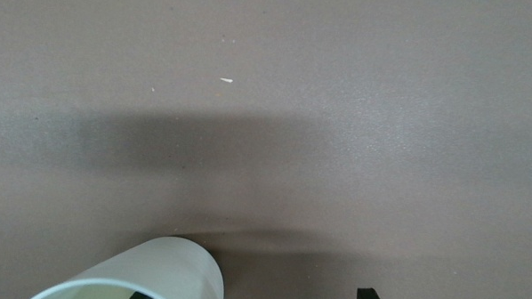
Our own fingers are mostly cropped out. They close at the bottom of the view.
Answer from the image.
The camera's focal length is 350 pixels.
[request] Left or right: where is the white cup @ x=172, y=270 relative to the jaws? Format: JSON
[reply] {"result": "left"}
